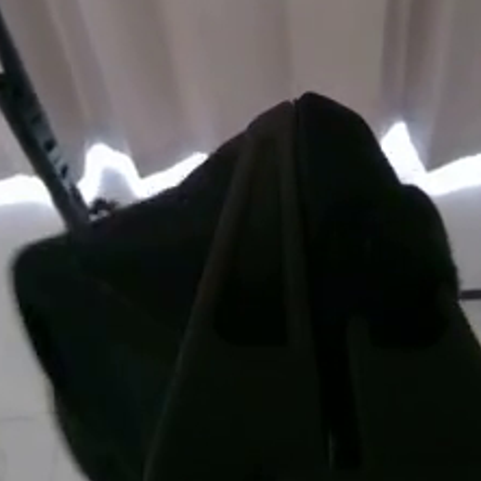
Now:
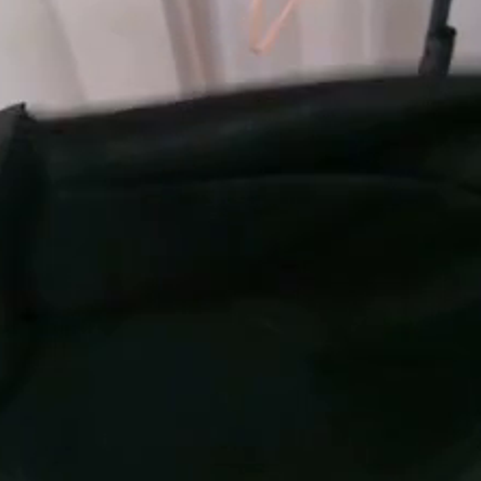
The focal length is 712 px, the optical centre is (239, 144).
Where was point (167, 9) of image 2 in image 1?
out of view
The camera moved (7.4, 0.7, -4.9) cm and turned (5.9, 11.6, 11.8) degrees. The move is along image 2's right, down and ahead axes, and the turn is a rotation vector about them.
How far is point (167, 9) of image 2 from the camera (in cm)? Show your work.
Same point in image 1: out of view, so can't triangulate
Estimated depth ≈ 115.8 cm
